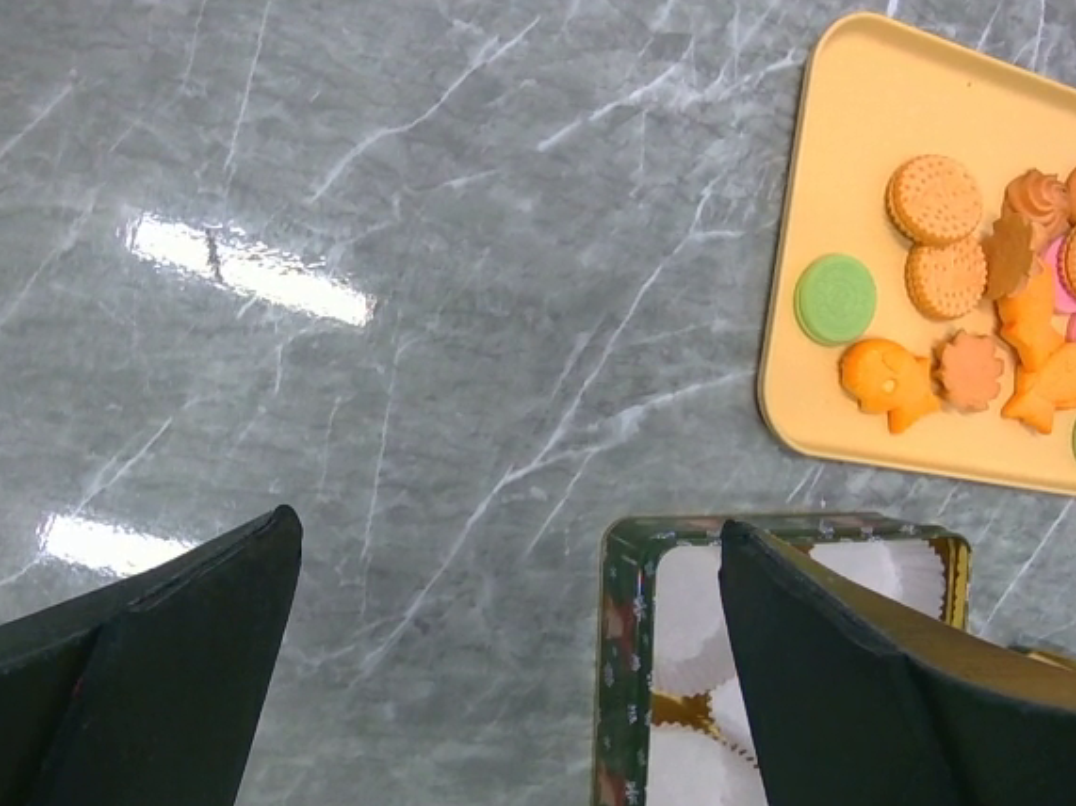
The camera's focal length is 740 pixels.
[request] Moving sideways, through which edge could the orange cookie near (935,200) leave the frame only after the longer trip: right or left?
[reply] left
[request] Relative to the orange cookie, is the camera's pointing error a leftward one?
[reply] yes
